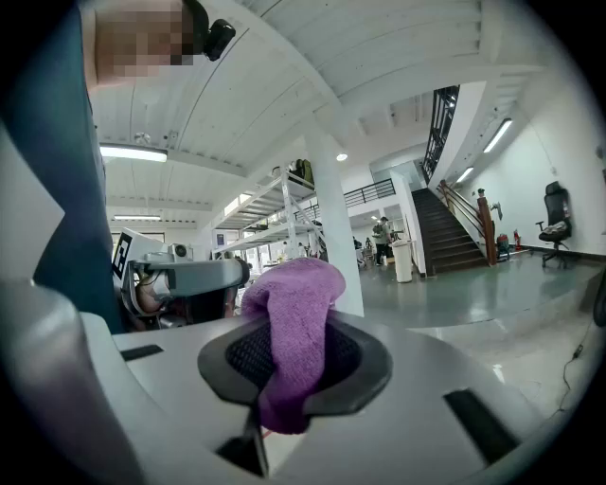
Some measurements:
The vector from the surface at (280, 195) to the surface at (411, 177) has a length of 819 cm.
The vector from the surface at (299, 180) to the surface at (400, 146) has a length of 700 cm.
The vector from the surface at (360, 216) to the surface at (231, 173) has a length of 626 cm.
The surface at (360, 216) appears at a camera distance of 686 cm.
Relative to the surface at (299, 180), the surface at (400, 146) is further back by 377 cm.
Out of the surface at (231, 173) and the surface at (280, 195), the one further from the camera is the surface at (231, 173).
Looking through the camera, the surface at (351, 113) is about 128 cm away.
